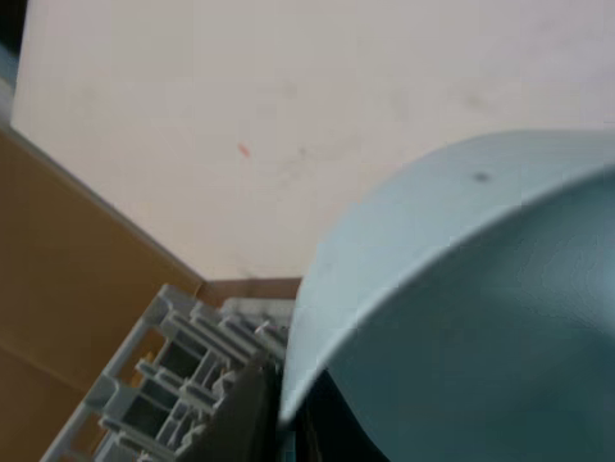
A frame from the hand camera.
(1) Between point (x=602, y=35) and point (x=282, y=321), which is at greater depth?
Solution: point (x=282, y=321)
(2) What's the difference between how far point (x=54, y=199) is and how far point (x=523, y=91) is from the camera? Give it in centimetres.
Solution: 32.5
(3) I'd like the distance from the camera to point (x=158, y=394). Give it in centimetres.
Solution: 41.4
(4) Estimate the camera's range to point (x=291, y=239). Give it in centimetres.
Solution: 40.3
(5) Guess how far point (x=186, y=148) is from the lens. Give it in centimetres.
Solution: 36.2
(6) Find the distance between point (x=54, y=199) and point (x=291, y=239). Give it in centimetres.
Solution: 34.0
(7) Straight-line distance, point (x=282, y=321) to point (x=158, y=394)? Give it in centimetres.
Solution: 16.3
